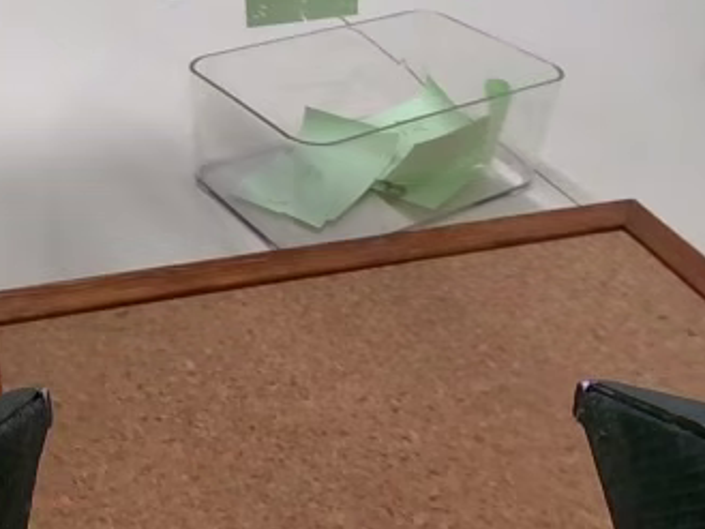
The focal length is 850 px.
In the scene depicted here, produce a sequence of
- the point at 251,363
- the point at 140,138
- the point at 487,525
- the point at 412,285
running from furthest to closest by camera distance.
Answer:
the point at 140,138 > the point at 412,285 > the point at 251,363 > the point at 487,525

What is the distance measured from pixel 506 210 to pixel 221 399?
18.5cm

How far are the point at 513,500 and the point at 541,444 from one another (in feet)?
0.086

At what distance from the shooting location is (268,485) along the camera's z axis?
23.9 centimetres

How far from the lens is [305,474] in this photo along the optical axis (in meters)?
0.244

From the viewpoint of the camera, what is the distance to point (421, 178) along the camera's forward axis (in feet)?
1.319

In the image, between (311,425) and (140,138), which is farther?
(140,138)

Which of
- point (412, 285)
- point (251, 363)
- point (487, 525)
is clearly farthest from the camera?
point (412, 285)

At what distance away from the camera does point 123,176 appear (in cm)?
38.9

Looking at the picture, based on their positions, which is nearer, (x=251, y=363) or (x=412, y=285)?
(x=251, y=363)

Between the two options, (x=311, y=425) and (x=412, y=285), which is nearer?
(x=311, y=425)

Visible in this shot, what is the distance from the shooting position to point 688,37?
612 millimetres

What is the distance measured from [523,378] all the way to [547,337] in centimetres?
2.6

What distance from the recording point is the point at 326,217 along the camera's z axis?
37.4 cm

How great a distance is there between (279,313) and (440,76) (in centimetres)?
21.4

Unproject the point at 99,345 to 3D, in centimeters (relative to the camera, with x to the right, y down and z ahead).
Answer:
(-8.7, 2.8, 28.1)

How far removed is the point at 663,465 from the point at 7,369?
0.231m

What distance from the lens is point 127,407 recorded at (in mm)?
258

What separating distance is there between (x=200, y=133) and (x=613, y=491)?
1.081 feet

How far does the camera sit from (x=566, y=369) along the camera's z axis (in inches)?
11.70

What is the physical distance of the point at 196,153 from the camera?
15.93 inches

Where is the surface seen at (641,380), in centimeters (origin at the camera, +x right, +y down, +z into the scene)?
(9.7, 4.0, 29.7)

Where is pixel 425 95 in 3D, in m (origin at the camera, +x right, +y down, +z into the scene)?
(0.036, -0.086, 0.450)
